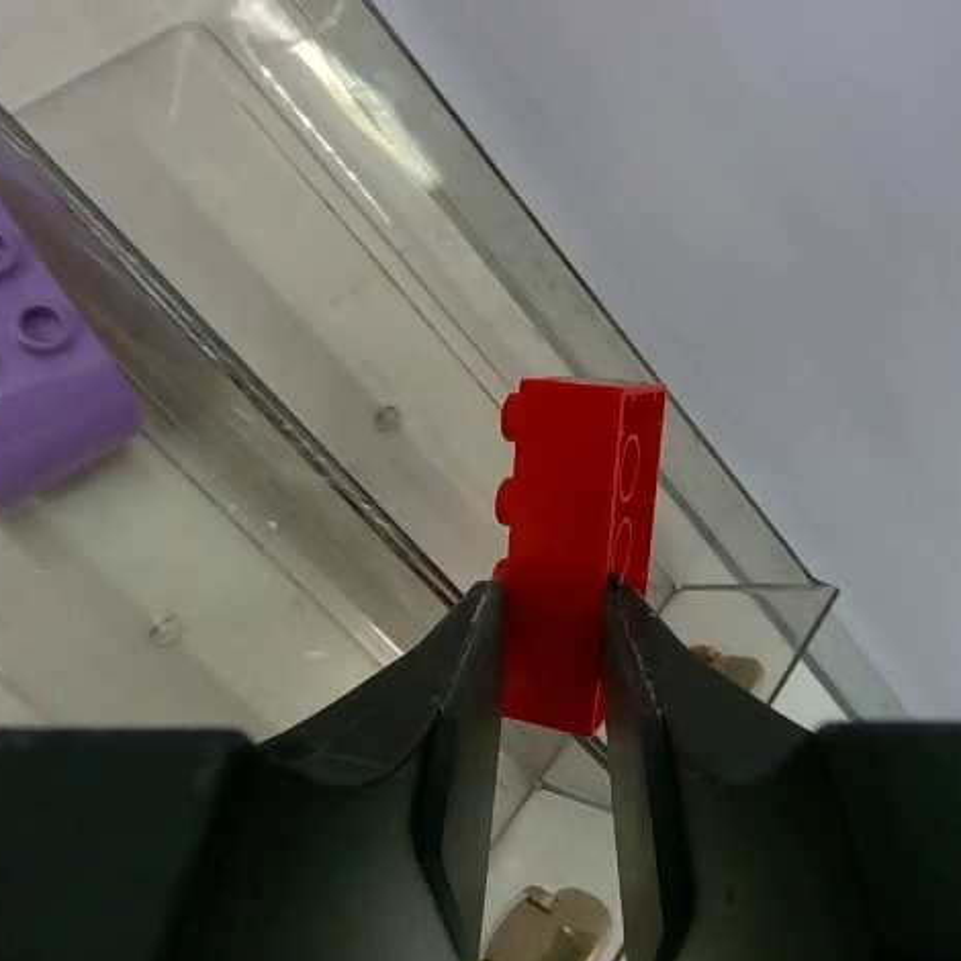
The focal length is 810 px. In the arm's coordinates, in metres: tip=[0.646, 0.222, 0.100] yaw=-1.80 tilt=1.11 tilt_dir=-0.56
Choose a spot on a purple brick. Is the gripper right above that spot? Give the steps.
Purple brick: at (11, 377)
Where the gripper would land: (551, 600)
Offset right in the picture ≈ -0.089 m
Offset up in the picture ≈ 0.041 m
Picture right, in the arm's axes = (cos(yaw), sin(yaw)) = (cos(-1.80), sin(-1.80)) = (-0.227, -0.974)
Picture up, in the arm's axes = (-sin(yaw), cos(yaw)) = (0.974, -0.227)
Move = offset right × picture right + offset up × picture up = -0.089 × (-0.227, -0.974) + 0.041 × (0.974, -0.227) = (0.060, 0.077) m
New position = tip + move = (0.646, 0.222) + (0.060, 0.077) = (0.706, 0.299) m
Length of the move = √(0.060² + 0.077²) = 0.098 m
Lined up (within 0.02 m)? 0.098 ≥ 0.02, so no
